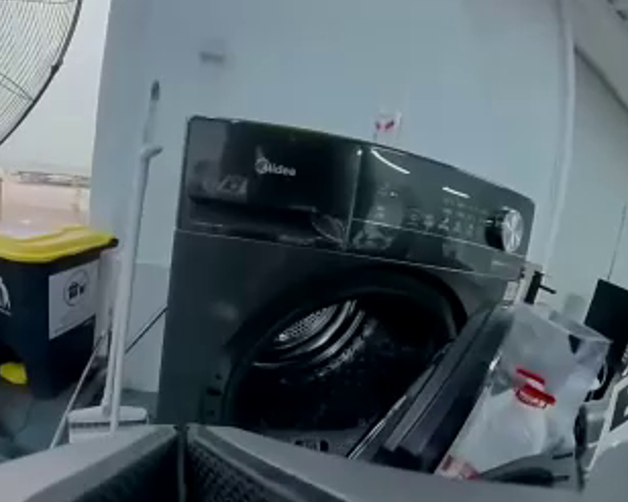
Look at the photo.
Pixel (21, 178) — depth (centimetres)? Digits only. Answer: 98.8
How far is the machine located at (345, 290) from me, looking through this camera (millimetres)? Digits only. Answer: 428
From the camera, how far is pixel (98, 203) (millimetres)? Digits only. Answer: 876
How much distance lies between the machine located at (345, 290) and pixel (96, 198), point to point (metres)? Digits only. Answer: 0.915
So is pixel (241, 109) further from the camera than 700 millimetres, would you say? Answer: Yes
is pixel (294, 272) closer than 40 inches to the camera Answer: Yes
